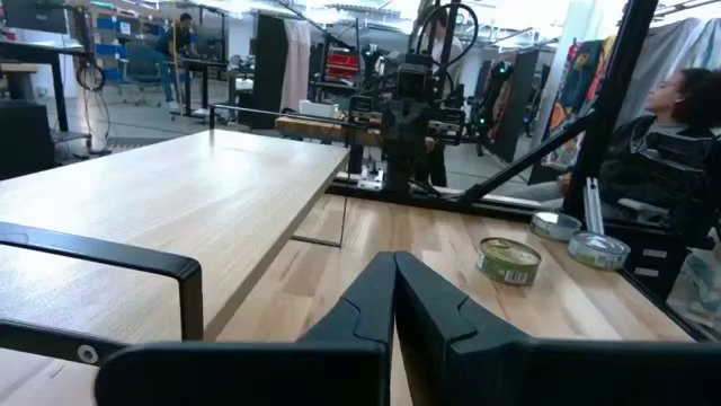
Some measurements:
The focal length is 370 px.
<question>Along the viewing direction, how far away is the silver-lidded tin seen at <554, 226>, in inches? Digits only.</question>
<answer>26.5</answer>
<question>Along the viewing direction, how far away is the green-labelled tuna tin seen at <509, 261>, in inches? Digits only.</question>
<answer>19.5</answer>
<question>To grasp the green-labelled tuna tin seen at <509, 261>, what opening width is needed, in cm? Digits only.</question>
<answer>7.6</answer>
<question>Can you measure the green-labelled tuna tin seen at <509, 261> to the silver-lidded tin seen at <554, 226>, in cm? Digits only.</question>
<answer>24.1</answer>
